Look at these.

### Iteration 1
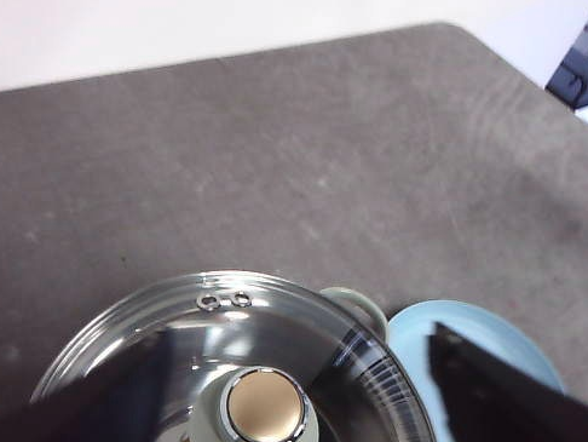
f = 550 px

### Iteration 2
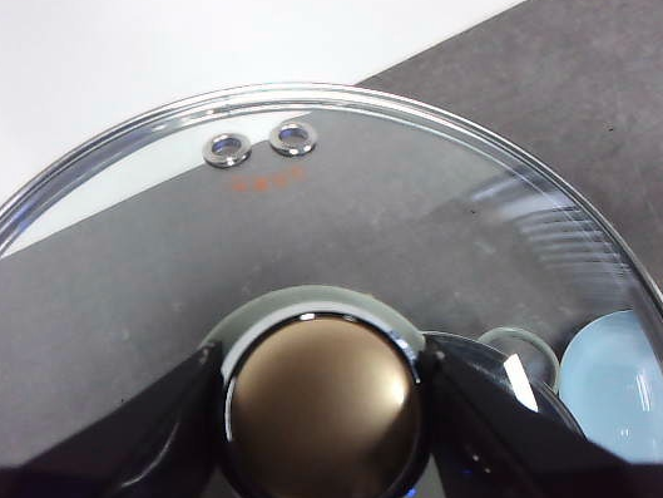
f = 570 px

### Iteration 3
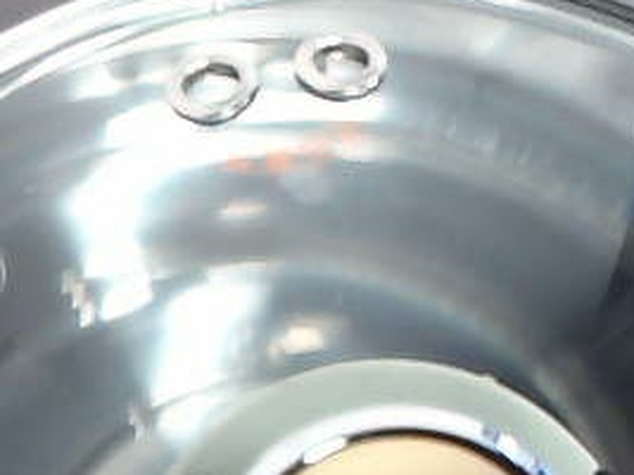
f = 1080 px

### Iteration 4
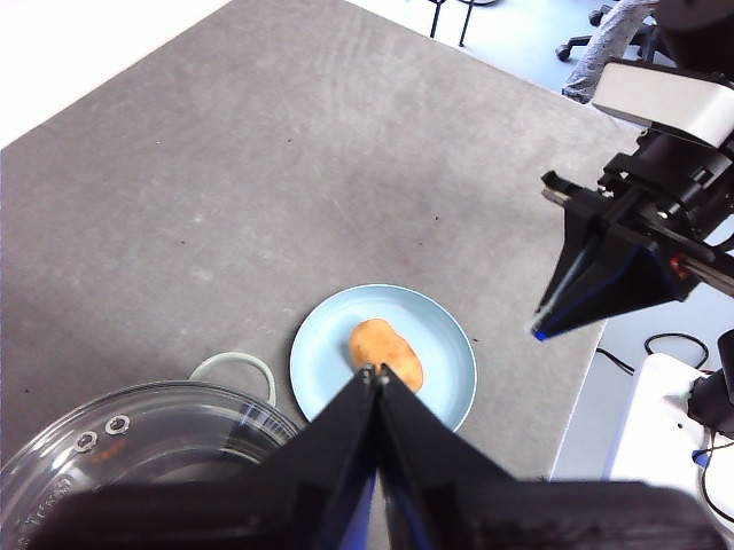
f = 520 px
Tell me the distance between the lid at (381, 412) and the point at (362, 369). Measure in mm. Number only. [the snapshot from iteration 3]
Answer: 12
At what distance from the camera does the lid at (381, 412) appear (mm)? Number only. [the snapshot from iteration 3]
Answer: 111
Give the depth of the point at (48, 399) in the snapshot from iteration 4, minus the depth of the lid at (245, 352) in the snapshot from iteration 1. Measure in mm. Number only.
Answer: 120
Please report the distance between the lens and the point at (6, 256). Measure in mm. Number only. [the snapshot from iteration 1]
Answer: 521
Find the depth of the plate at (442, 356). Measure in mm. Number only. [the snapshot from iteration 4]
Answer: 583
